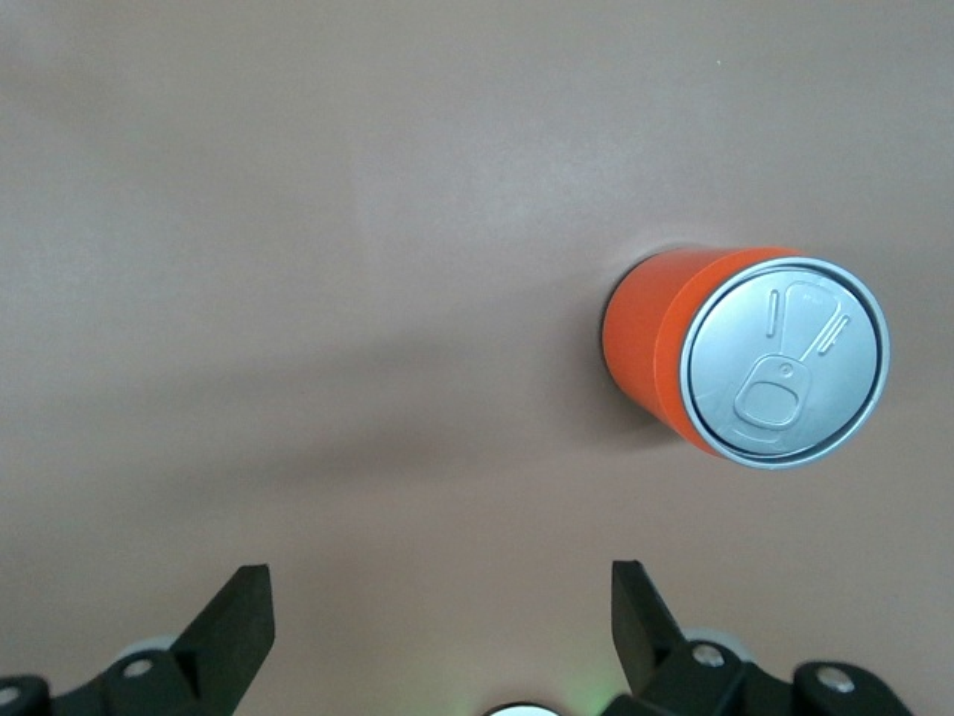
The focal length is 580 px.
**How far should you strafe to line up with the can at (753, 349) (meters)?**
Probably 0.220 m to the right.

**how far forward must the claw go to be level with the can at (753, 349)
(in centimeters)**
27.5 cm.

